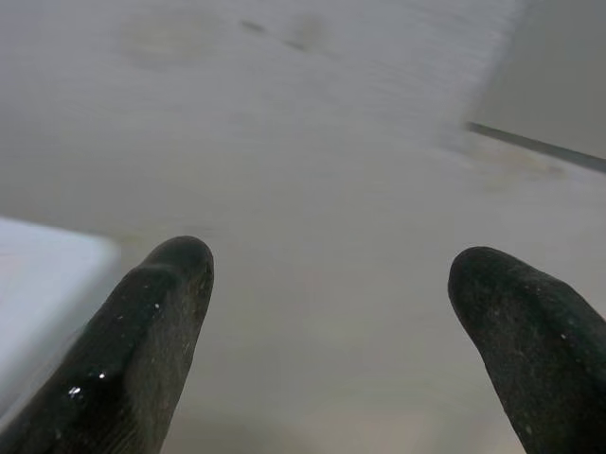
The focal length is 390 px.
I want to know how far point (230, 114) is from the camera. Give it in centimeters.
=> 32.3 cm
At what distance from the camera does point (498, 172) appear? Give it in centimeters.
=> 34.4 cm
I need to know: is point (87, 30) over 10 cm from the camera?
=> yes
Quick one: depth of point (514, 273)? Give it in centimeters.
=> 8.2 cm
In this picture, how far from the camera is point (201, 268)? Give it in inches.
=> 3.6 in
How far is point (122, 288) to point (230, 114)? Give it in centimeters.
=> 27.6 cm
